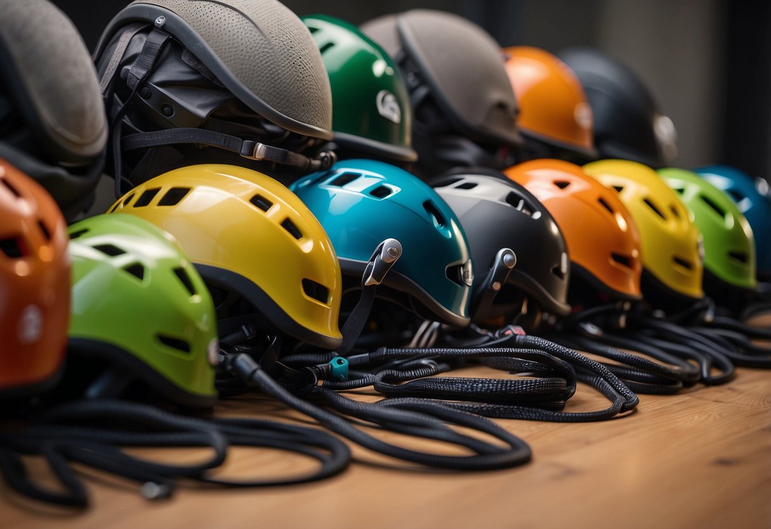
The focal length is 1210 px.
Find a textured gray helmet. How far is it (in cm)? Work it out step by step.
Pixel: (451, 86)
Edge pixels: (409, 11), (494, 165)
Apparent span = √((494 - 409)² + (165 - 11)²) = 176 px
Real span ≈ 24.7 cm
Distance = focal length × real span / apparent span = 1210 × 24.7 / 176 = 169.8 cm
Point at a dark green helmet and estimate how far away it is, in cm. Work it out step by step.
Pixel: (364, 91)
Edge pixels: (325, 14), (398, 159)
Apparent span = √((398 - 325)² + (159 - 14)²) = 162 px
Real span ≈ 20.2 cm
Distance = focal length × real span / apparent span = 1210 × 20.2 / 162 = 150.9 cm
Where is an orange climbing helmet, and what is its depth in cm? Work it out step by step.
Pixel: (587, 224)
Edge pixels: (538, 160), (640, 296)
Apparent span = √((640 - 538)² + (296 - 160)²) = 170 px
Real span ≈ 21.6 cm
Distance = focal length × real span / apparent span = 1210 × 21.6 / 170 = 153.7 cm
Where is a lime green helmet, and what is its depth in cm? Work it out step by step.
Pixel: (140, 311)
Edge pixels: (93, 217), (191, 405)
Apparent span = √((191 - 93)² + (405 - 217)²) = 212 px
Real span ≈ 18.9 cm
Distance = focal length × real span / apparent span = 1210 × 18.9 / 212 = 107.9 cm
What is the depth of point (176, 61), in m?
1.305
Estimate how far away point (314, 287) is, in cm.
122.6
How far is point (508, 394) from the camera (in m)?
1.211
